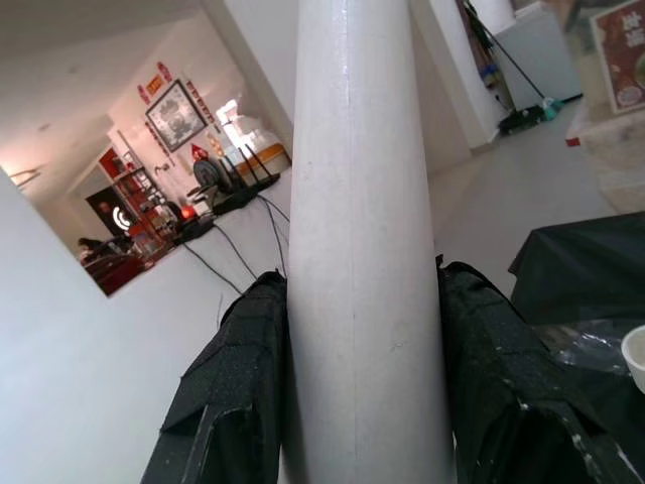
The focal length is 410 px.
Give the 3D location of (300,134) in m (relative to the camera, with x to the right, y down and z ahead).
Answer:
(-0.005, -0.023, 0.090)

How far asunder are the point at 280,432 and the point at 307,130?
0.060m

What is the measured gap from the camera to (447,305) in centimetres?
8.0

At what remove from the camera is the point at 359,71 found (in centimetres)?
8.5

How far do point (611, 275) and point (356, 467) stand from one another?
0.528 metres

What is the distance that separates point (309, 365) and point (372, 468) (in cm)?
2.0

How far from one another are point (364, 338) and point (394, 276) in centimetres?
1.3

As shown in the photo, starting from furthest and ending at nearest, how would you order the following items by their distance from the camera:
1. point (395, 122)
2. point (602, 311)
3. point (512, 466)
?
1. point (602, 311)
2. point (395, 122)
3. point (512, 466)

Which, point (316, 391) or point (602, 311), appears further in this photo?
point (602, 311)

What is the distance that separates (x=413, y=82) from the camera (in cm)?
9.4

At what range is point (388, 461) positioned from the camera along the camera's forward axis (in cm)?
7.1

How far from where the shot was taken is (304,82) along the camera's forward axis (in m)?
0.091

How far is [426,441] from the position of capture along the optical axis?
0.237 feet

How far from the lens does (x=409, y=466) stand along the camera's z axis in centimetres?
7.1

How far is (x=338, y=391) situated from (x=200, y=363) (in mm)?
25

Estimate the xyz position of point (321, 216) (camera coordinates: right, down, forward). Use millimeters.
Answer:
(0, -5, 82)

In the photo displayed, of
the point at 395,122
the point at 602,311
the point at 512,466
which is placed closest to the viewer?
the point at 512,466

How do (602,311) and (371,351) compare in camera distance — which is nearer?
(371,351)

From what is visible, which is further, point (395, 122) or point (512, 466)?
point (395, 122)

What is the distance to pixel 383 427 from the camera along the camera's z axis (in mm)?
71

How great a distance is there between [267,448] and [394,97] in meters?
0.070

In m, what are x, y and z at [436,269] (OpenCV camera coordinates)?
(0.024, 0.006, 0.086)

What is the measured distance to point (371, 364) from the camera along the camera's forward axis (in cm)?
7.3
